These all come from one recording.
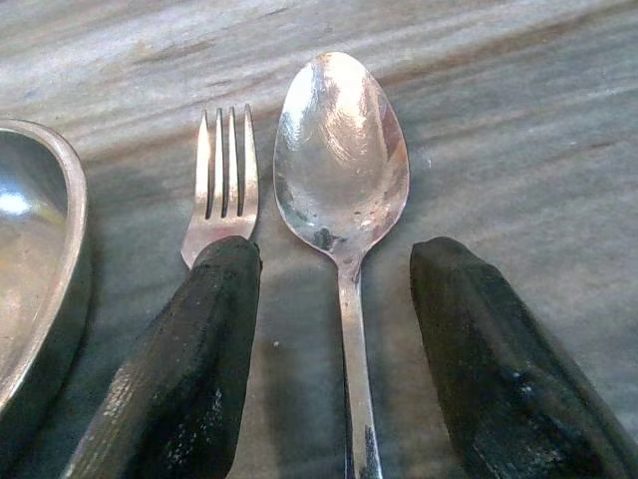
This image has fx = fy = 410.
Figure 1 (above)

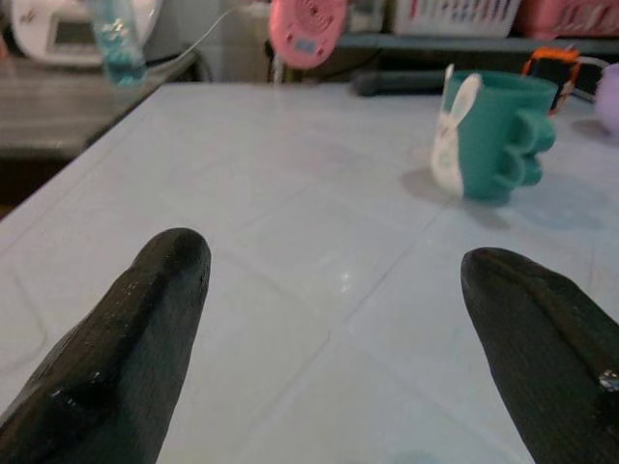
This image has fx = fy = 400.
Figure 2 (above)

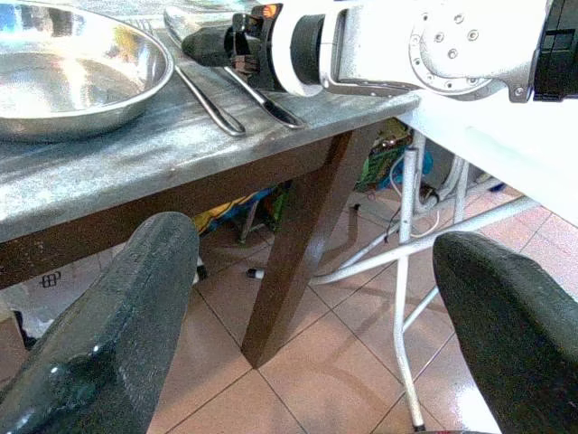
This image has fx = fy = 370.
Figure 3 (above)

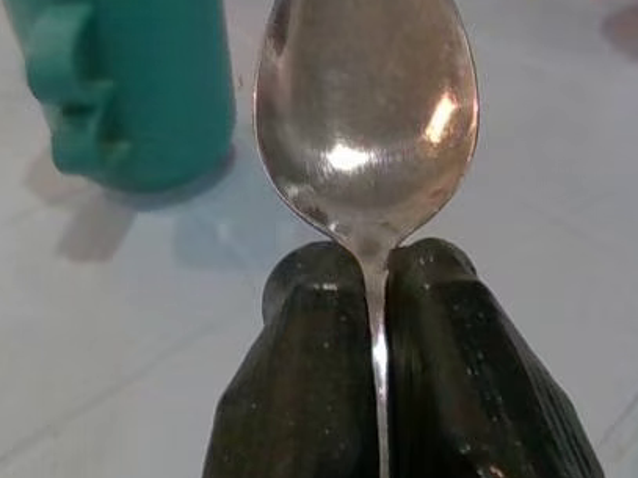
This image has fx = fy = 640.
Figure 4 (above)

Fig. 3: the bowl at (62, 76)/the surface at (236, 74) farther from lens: the surface at (236, 74)
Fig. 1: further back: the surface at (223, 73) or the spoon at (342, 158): the surface at (223, 73)
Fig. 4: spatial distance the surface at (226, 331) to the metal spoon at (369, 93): 4.2 inches
